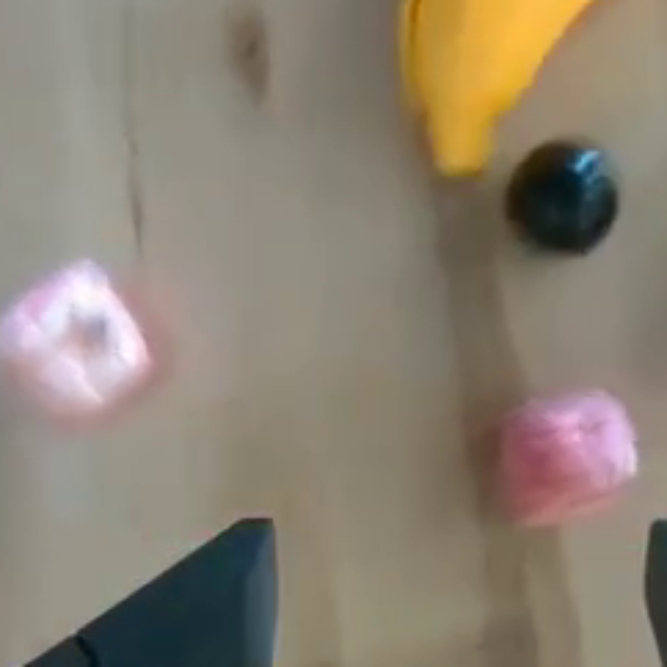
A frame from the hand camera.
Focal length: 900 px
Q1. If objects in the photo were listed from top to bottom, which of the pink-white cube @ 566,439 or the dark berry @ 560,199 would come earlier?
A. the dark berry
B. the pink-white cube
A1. A

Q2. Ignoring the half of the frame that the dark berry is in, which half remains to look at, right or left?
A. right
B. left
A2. B

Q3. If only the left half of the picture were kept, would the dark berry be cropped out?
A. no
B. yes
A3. B

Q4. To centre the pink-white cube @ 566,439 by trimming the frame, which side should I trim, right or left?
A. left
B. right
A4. A

